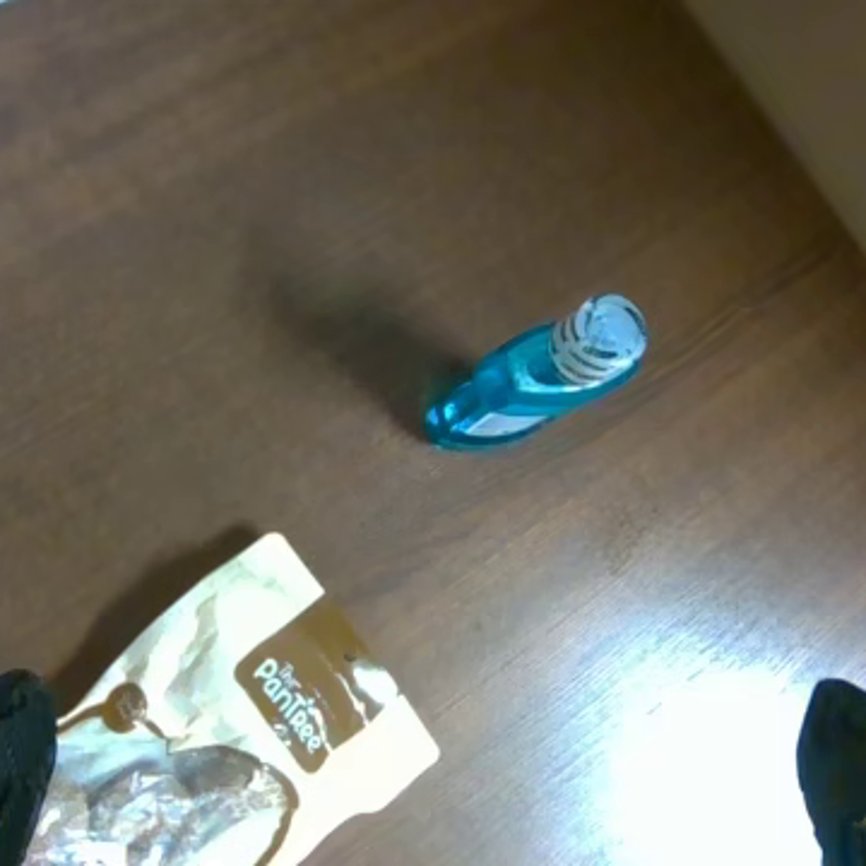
Which side of the blue bottle @ (571, 359) is the midpoint between the blue bottle @ (571, 359) and the cream packet @ (241, 737), right or left?
left

If the cream packet @ (241, 737) is dragged toward the blue bottle @ (571, 359), which side of the cream packet @ (241, 737) leads, left or right?
right

Ranking the objects by how close they appear to the image's bottom edge, closest first, does the cream packet @ (241, 737) rank above the blue bottle @ (571, 359)?
yes

